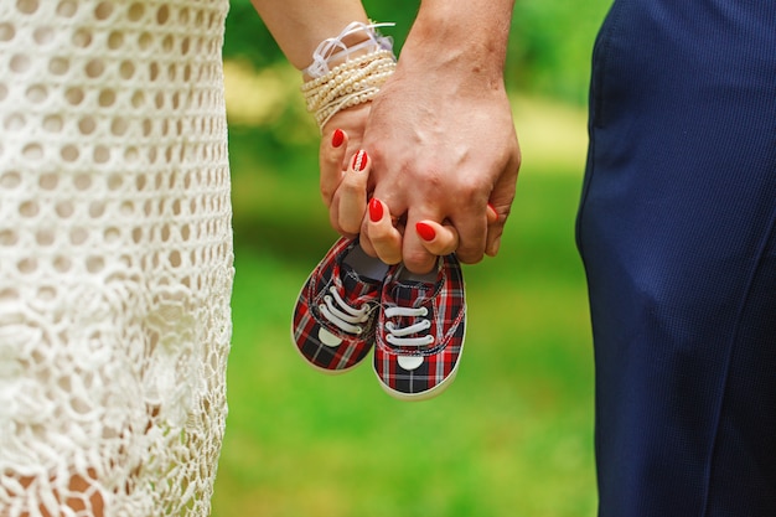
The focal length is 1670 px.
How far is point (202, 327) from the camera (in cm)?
89.1
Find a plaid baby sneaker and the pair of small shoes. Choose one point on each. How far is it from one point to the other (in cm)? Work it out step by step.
Plaid baby sneaker: pixel (420, 330), depth ≈ 101.0 cm
Pair of small shoes: pixel (383, 320), depth ≈ 102.1 cm
Offset across the image ≈ 2.3 cm
Depth offset = 102.1 − 101.0 = 1.1 cm
Distance = √(offset across the image² + depth offset²) = √(2.3² + 1.1²) = 2.5 cm
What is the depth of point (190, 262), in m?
0.872
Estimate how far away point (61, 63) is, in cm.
80.9
